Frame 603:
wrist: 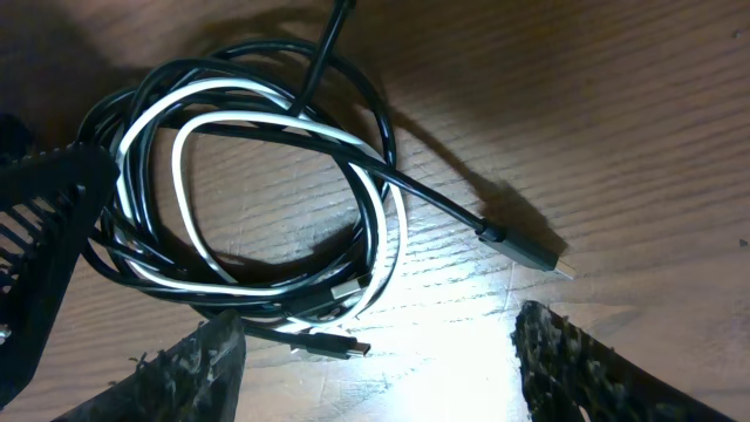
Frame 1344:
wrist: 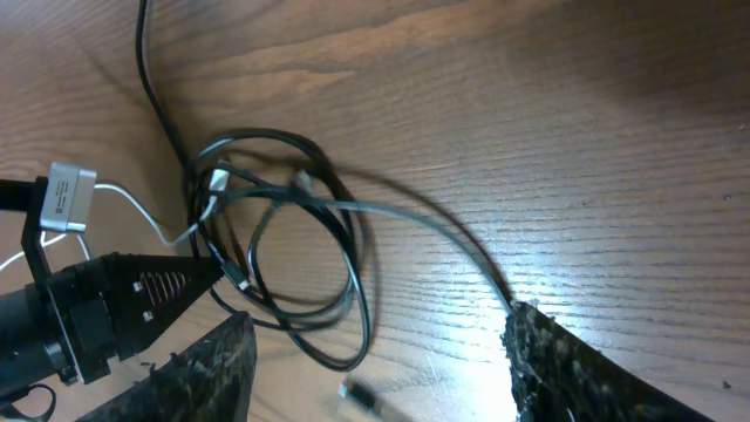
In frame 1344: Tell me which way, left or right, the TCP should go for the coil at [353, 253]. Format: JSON {"estimate": "left"}
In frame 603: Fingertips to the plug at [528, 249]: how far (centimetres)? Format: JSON {"estimate_cm": 8.5}
